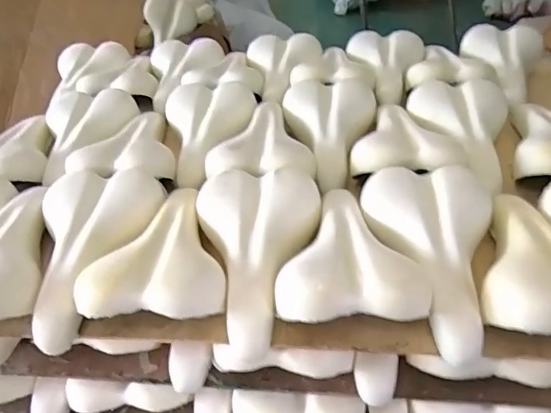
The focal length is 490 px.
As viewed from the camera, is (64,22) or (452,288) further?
(64,22)

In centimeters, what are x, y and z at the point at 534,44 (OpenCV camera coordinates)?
(51.9, -32.3, 97.1)

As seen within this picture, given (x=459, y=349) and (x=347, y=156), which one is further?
(x=347, y=156)

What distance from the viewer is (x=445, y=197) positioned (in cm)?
59.9

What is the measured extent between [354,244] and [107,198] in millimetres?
331

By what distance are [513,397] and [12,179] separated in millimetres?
734

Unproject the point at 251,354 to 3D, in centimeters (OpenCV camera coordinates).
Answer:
(-2.5, 15.6, 51.3)

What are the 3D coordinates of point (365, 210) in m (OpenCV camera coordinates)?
(0.114, 0.005, 0.614)

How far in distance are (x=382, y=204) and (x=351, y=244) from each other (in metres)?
0.09

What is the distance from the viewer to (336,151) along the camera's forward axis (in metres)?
0.74

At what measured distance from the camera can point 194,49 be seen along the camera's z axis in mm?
1029

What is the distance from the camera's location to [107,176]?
0.68 meters

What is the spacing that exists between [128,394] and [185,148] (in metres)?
0.37

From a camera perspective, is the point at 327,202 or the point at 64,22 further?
the point at 64,22

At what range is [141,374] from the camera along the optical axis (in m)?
0.60

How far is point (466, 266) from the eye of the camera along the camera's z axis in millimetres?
535

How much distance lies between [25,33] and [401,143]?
5.193 ft

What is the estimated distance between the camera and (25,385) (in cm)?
63.6

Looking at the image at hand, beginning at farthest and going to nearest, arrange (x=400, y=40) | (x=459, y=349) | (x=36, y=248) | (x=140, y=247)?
(x=400, y=40) → (x=36, y=248) → (x=140, y=247) → (x=459, y=349)

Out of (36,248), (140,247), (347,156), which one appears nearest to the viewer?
(140,247)

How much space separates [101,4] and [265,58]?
98.1 cm

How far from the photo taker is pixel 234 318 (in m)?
0.52

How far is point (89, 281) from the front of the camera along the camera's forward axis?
51.4 centimetres
